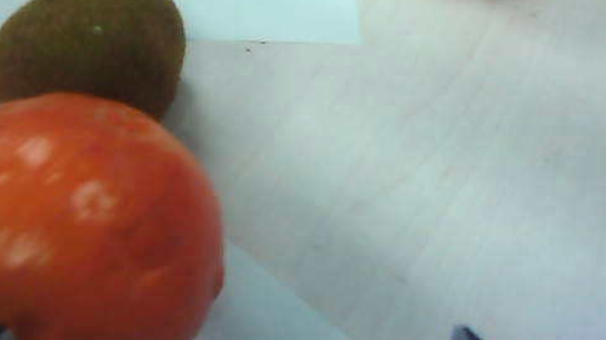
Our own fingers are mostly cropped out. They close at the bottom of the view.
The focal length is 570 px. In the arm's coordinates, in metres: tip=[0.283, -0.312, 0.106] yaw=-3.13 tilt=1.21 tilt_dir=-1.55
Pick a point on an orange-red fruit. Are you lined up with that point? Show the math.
Orange-red fruit: pixel (50, 244)
Spot straight below the gripper: below the picture
Offset right in the picture ≈ -0.035 m
Offset up in the picture ≈ 0.015 m
Picture right, in the arm's axes = (cos(yaw), sin(yaw)) = (cos(-3.13), sin(-3.13)) = (-1.000, -0.012)
Picture up, in the arm's axes = (-sin(yaw), cos(yaw)) = (0.012, -1.000)
Move = offset right · picture right + offset up · picture up = -0.035 · (-1.000, -0.012) + 0.015 · (0.012, -1.000) = (0.035, -0.015) m
New position = tip + move = (0.283, -0.312) + (0.035, -0.015) = (0.318, -0.327) m
Length of the move = √(0.035² + (-0.015)²) = 0.038 m
Lined up (within 0.02 m)? 0.038 ≥ 0.02, so no
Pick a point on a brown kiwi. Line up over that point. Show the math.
Brown kiwi: pixel (88, 42)
Spot straight below the gripper: below the picture
Offset right in the picture ≈ -0.052 m
Offset up in the picture ≈ 0.094 m
Picture right, in the arm's axes = (cos(yaw), sin(yaw)) = (cos(-3.13), sin(-3.13)) = (-1.000, -0.012)
Picture up, in the arm's axes = (-sin(yaw), cos(yaw)) = (0.012, -1.000)
Move = offset right · picture right + offset up · picture up = -0.052 · (-1.000, -0.012) + 0.094 · (0.012, -1.000) = (0.053, -0.093) m
New position = tip + move = (0.283, -0.312) + (0.053, -0.093) = (0.336, -0.405) m
Length of the move = √(0.053² + (-0.093)²) = 0.107 m
Lined up before moving (within 0.02 m)? 0.107 ≥ 0.02, so no
